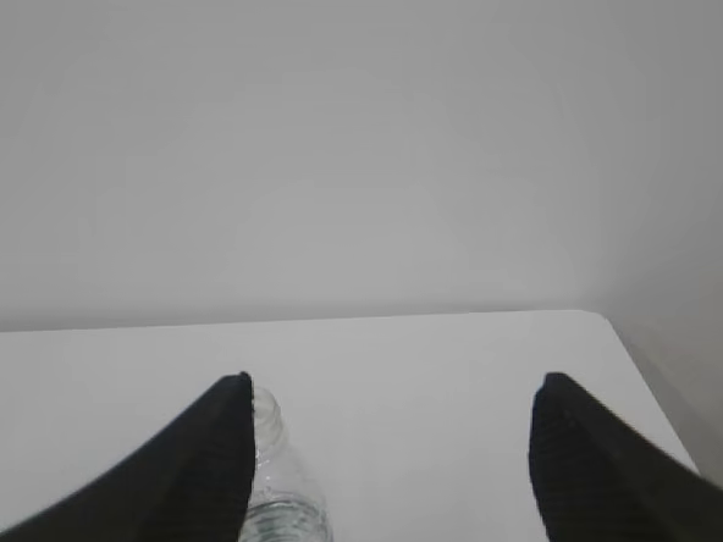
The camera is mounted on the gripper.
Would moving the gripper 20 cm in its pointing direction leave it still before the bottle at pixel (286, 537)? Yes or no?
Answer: No.
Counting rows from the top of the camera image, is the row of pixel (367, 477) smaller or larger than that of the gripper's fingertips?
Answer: Larger.
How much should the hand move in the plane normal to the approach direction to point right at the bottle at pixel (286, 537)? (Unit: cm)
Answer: Left: 4.4 cm and down: 14.8 cm.
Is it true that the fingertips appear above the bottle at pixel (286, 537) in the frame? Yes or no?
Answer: Yes.
